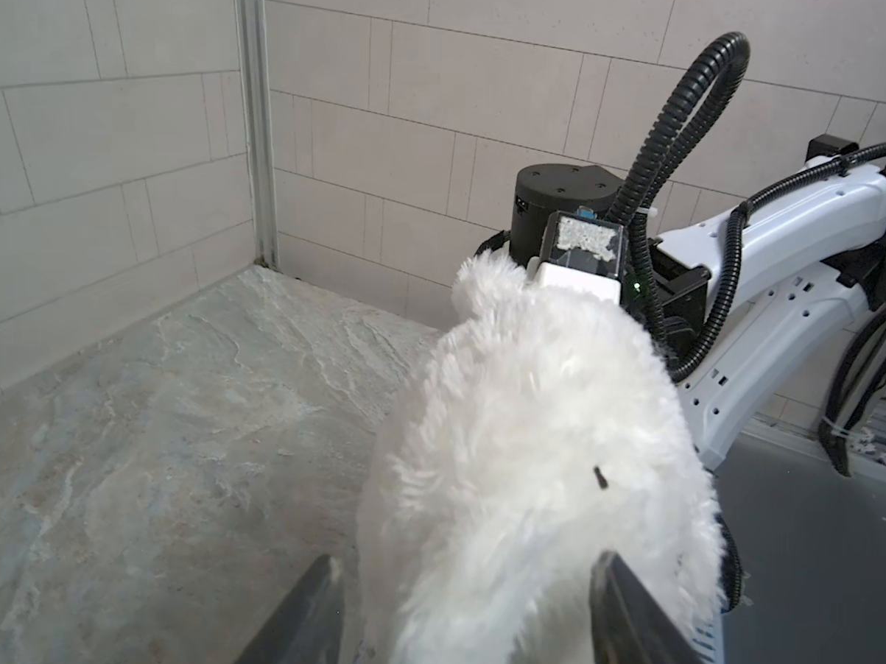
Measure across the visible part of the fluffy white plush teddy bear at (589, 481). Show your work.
Actual size ≈ 9.2 cm
Endpoints: (367, 481), (712, 481)
Size in the image = 712 - 367 = 345 px
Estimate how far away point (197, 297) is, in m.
0.847
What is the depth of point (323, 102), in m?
0.852
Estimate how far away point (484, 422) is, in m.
0.119
